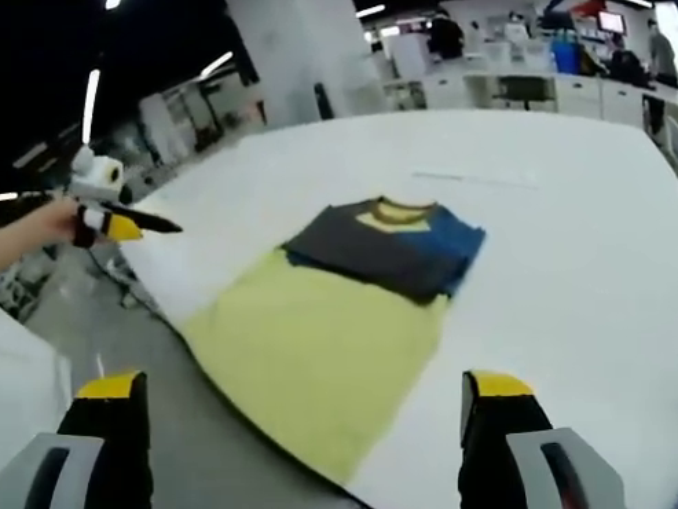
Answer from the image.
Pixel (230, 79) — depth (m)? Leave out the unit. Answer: 4.43
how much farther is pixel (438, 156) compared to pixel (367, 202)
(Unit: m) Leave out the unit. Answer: 0.11
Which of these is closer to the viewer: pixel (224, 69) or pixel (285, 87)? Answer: pixel (285, 87)
